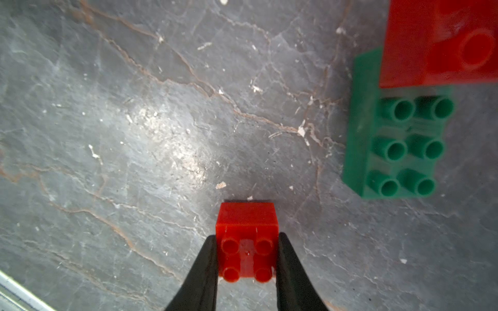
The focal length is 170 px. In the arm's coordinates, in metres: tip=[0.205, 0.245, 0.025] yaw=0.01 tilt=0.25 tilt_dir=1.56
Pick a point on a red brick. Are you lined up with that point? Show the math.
Red brick: at (246, 218)
Spot straight below the gripper: (246, 250)
Gap right in the image ≈ 0.000 m
Gap up in the image ≈ 0.019 m
Image right, in the arm's axes = (cos(yaw), sin(yaw)) = (cos(0.01), sin(0.01)) = (1.000, 0.010)
Image up, in the arm's axes = (-sin(yaw), cos(yaw)) = (-0.010, 1.000)
Move = gap right * image right + gap up * image up = 0.000 * (1.000, 0.010) + 0.019 * (-0.010, 1.000) = (0.000, 0.019) m
Goal = tip + move = (0.205, 0.245) + (0.000, 0.019) = (0.205, 0.264) m
Length of the move = sqrt(0.000^2 + 0.019^2) = 0.019 m
Lined up (within 0.02 m)? 0.019 < 0.02, so yes
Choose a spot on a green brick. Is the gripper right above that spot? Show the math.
Green brick: at (377, 150)
Spot straight below the gripper: (246, 250)
Gap right in the image ≈ 0.059 m
Gap up in the image ≈ 0.053 m
Image right, in the arm's axes = (cos(yaw), sin(yaw)) = (cos(0.01), sin(0.01)) = (1.000, 0.010)
Image up, in the arm's axes = (-sin(yaw), cos(yaw)) = (-0.010, 1.000)
Move = gap right * image right + gap up * image up = 0.059 * (1.000, 0.010) + 0.053 * (-0.010, 1.000) = (0.058, 0.054) m
Goal = tip + move = (0.205, 0.245) + (0.058, 0.054) = (0.263, 0.299) m
Length of the move = sqrt(0.058^2 + 0.054^2) = 0.079 m
Lined up (within 0.02 m)? 0.079 >= 0.02, so no
